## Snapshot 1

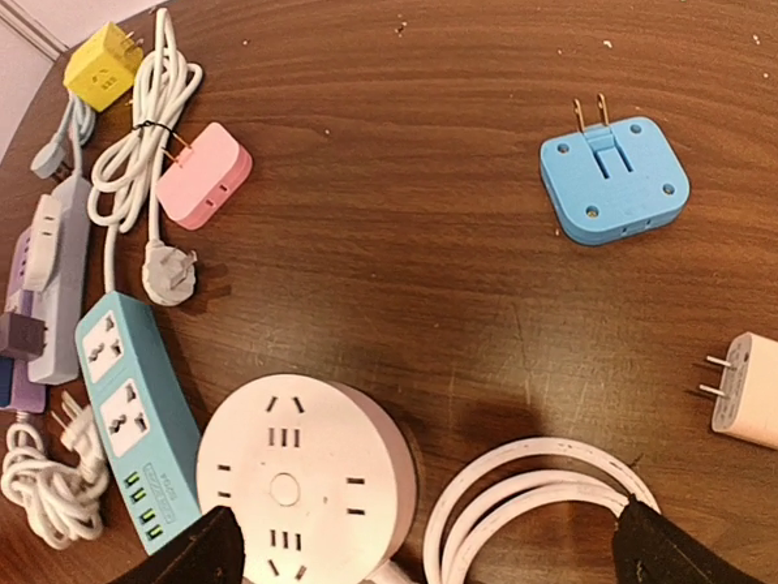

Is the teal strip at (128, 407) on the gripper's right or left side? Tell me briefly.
Should be left.

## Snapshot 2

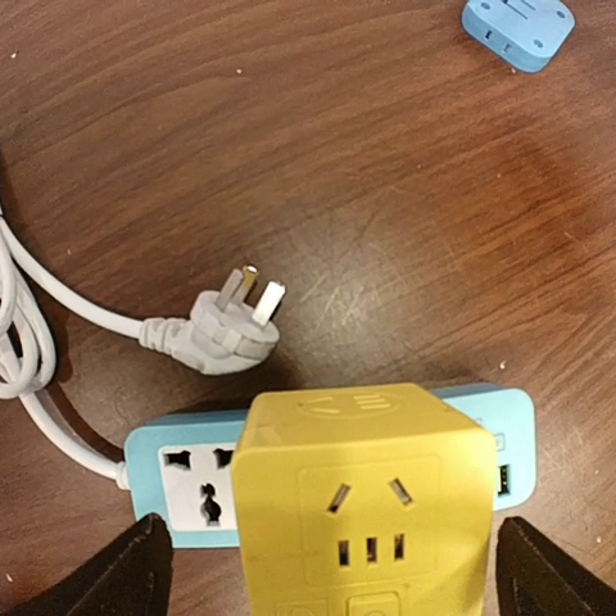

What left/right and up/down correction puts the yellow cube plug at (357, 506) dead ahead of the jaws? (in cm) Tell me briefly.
About 0.5 cm right and 1.4 cm up.

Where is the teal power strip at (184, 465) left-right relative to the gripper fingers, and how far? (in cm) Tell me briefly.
About 5.6 cm left.

